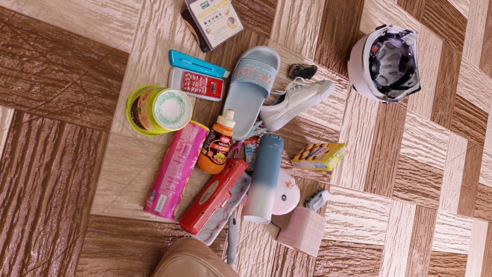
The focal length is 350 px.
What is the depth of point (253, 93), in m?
0.800
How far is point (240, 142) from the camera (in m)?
0.862
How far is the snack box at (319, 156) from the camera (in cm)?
94.9
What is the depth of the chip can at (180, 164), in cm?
75.8
